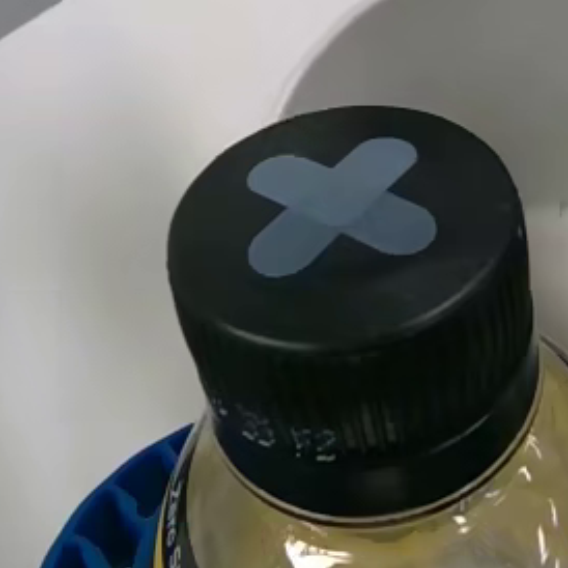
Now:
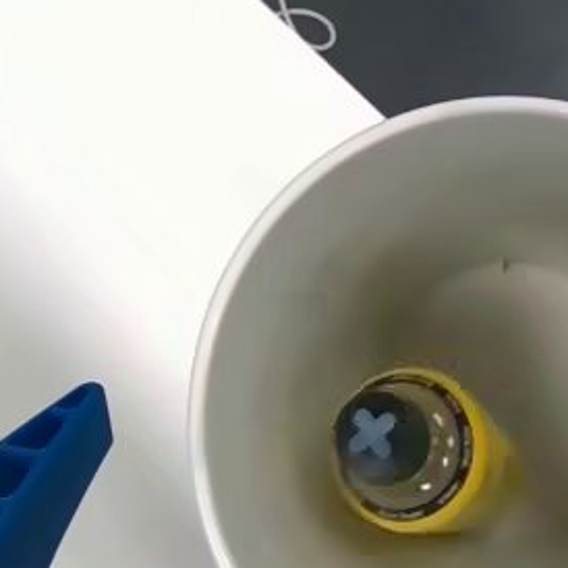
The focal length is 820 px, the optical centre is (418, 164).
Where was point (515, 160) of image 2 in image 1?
[553, 26]
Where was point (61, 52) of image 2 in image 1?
[252, 19]
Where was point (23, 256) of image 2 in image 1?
[188, 158]
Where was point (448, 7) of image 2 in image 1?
out of view
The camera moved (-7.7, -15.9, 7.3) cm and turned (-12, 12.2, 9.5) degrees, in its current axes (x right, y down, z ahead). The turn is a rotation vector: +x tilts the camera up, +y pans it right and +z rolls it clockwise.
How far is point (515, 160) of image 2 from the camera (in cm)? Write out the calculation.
Same point in image 1: (553, 26)
Lens distortion: small
Without the rotation = (553, 26) rotated by (12, -12.2, -9.5) degrees = (339, -165)
Shift in y = -165 - 160 = -325 px
Pixels from centre = -165 - 164 = -329 px
Depth = (focal length · move down - pixels from centre · move ahead) / shift = (820 · (-15.9) - (-329) · 7.3) / (-325) = (-13038 - (-2401.7)) / (-325) = -10636.3 / (-325) = 32.7 cm
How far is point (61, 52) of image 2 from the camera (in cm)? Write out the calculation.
Same point in image 1: (252, 19)
Lens distortion: small
Without the rotation = (252, 19) rotated by (12, -12.2, -9.5) degrees = (1, -136)
Shift in y = -136 - 52 = -188 px
Pixels from centre = -136 - 164 = -300 px
Depth = (focal length · move down - pixels from centre · move ahead) / shift = (820 · (-15.9) - (-300) · 7.3) / (-188) = (-13038 - (-2190)) / (-188) = -10848 / (-188) = 57.7 cm
